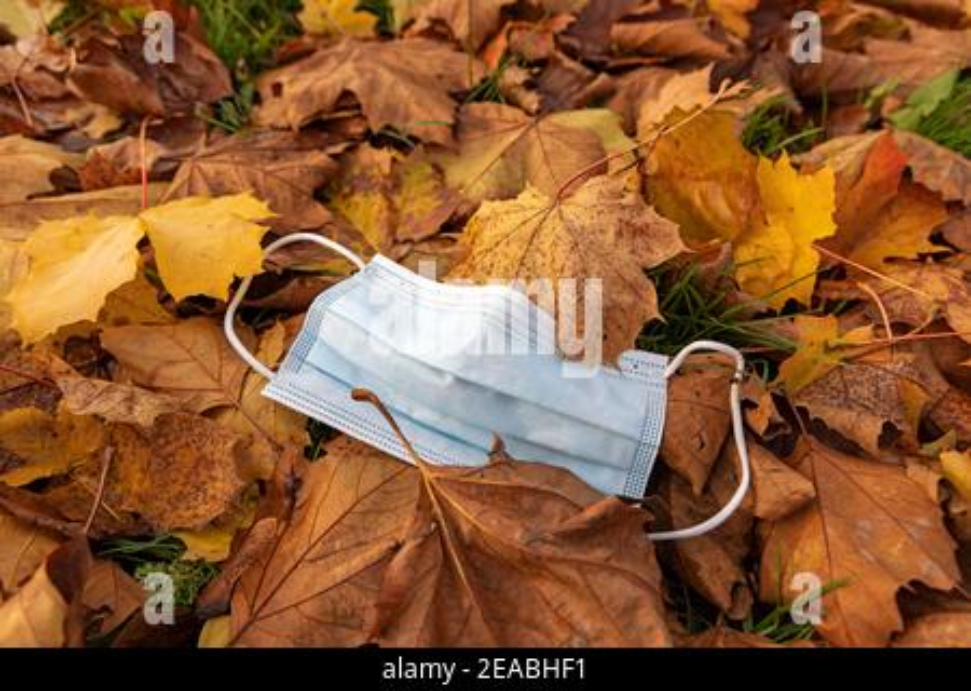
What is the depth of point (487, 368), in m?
0.51
